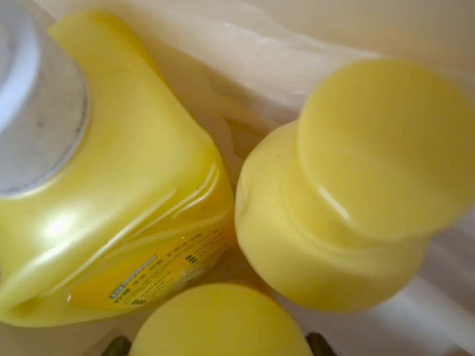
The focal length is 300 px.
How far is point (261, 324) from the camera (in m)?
0.07
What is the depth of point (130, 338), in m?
0.22
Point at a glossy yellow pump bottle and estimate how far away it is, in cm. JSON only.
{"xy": [364, 176], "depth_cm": 4.4}
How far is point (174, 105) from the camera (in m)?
0.08
